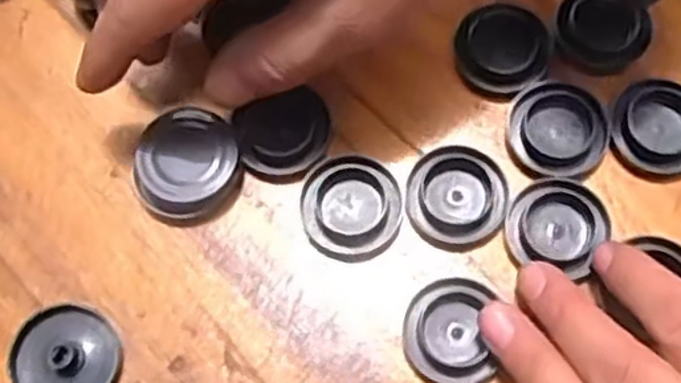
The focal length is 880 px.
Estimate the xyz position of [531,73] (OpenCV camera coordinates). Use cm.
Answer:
(6.4, -3.9, 29.2)

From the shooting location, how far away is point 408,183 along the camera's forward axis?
285 millimetres

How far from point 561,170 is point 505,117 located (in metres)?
0.027

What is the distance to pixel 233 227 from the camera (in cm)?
28.7

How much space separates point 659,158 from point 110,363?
0.187m

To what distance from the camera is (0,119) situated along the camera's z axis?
0.995 feet

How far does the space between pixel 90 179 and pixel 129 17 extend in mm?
74

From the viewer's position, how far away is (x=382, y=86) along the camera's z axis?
29.9cm

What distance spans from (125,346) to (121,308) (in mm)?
12

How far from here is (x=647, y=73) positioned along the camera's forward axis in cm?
29.7

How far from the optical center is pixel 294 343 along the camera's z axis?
0.274m

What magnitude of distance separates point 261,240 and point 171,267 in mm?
30

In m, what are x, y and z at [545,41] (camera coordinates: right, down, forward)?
(0.070, -0.051, 0.299)

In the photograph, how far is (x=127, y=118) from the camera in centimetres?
30.1

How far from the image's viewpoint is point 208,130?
289 millimetres

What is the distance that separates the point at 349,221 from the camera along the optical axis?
0.282 meters

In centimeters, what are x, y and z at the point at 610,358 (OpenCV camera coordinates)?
(7.2, 4.5, 23.0)

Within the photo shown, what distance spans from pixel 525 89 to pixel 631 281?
7.8 cm
